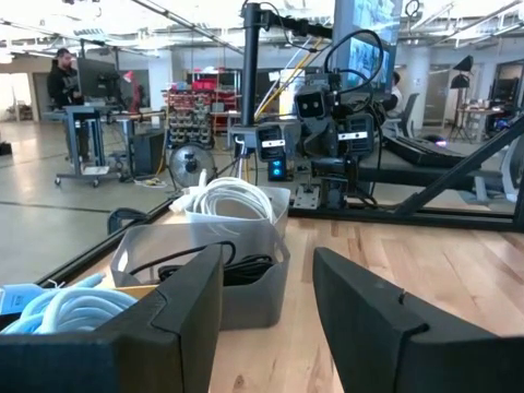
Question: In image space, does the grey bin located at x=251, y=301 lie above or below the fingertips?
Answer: In the frame, the grey bin located at x=251, y=301 is below the fingertips.

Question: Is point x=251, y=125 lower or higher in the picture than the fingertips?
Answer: Point x=251, y=125 is higher in the picture.

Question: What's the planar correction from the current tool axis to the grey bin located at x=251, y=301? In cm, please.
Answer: You'd move 0.3 centimetres right and 15.3 centimetres down.

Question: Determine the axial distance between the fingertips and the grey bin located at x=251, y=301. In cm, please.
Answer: That'd be 18.9 centimetres.

